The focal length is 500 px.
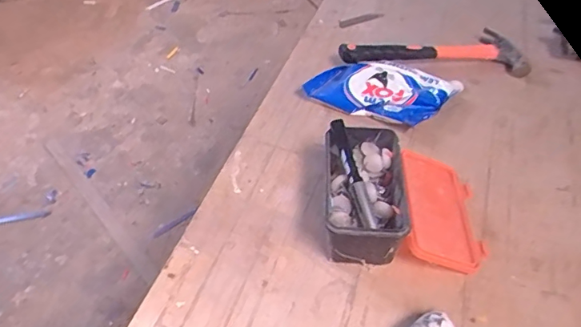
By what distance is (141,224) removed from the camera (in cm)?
151.4

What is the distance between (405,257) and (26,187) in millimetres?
1475

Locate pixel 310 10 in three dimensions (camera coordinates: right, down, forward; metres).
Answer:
(0.095, -0.736, 2.431)

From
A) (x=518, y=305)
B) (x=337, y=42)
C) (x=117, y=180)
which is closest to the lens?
(x=518, y=305)

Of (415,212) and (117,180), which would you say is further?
(117,180)

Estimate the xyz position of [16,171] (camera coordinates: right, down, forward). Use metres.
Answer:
(-0.900, 0.028, 1.653)

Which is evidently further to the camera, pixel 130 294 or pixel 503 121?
pixel 130 294

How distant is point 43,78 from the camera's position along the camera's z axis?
2.069 m

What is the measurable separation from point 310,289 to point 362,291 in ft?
0.161

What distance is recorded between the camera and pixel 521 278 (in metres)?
0.482

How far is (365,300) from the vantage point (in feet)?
1.539

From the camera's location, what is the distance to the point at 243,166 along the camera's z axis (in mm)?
599

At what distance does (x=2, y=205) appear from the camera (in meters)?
1.550

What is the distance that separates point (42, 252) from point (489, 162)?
128.0 cm

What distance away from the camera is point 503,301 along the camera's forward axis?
47.0 centimetres

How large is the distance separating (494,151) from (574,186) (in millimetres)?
90

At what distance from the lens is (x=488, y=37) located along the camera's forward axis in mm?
739

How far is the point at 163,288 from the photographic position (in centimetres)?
48.2

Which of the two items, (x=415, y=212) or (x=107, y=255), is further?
(x=107, y=255)

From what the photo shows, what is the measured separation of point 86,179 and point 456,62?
129.0cm

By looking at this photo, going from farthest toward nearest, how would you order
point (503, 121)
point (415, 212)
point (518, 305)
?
point (503, 121), point (415, 212), point (518, 305)

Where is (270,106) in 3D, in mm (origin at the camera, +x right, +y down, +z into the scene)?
(-27, -76, 666)

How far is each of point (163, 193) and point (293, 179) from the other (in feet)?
3.551
